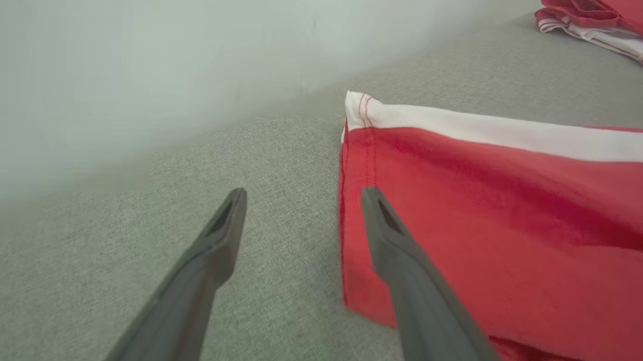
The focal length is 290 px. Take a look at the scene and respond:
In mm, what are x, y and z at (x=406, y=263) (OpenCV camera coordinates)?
(23, 23, 78)

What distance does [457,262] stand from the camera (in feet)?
0.477

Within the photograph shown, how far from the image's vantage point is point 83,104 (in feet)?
0.951

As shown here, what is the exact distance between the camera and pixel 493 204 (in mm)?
169

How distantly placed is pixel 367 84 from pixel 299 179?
0.149m

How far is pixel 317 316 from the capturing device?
5.30 inches

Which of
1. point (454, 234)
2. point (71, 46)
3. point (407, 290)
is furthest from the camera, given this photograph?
point (71, 46)

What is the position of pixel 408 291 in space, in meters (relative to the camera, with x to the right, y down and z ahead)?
(0.022, 0.029, 0.074)

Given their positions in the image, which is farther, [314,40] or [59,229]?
[314,40]

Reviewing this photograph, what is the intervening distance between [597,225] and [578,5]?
1.066ft

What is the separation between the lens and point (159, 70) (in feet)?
1.036

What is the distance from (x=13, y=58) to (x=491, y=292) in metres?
0.415

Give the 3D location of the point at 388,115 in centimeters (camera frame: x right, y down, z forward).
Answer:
(4.5, -4.5, 20.0)

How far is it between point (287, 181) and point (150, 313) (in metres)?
0.140

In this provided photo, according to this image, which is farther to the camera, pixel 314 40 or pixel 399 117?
pixel 314 40

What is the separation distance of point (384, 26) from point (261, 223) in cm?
41.4

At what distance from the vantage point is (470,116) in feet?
0.631

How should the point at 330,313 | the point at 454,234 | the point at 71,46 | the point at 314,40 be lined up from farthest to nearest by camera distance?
the point at 314,40 > the point at 71,46 > the point at 454,234 > the point at 330,313

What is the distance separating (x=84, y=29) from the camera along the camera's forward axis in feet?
0.836

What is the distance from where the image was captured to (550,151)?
18.4 centimetres

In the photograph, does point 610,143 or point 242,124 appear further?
point 242,124

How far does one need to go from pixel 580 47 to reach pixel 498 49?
0.298 feet

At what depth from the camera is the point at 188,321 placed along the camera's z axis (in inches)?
2.41
